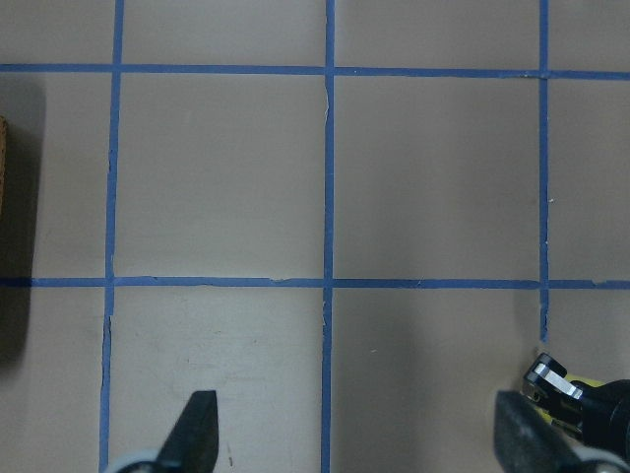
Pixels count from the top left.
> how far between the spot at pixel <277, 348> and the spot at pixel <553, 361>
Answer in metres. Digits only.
0.276
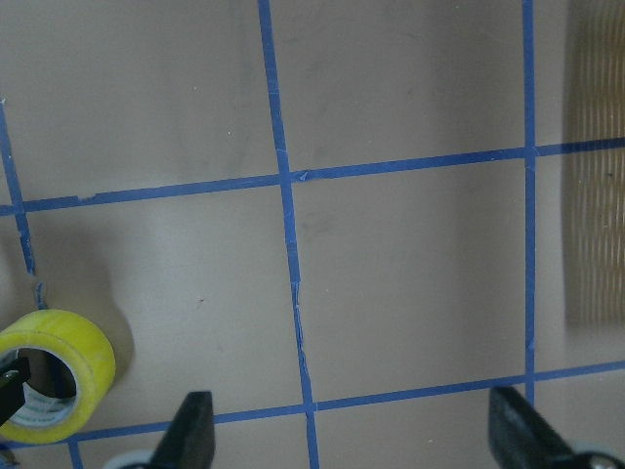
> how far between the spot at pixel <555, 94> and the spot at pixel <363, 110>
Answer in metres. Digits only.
0.183
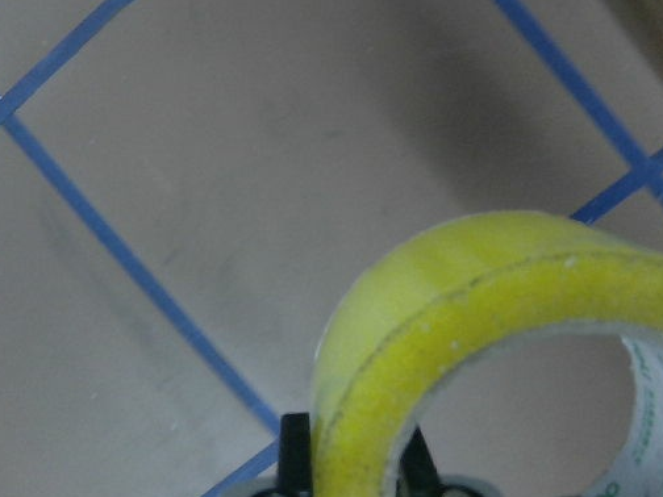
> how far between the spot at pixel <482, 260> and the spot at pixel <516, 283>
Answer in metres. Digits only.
0.010
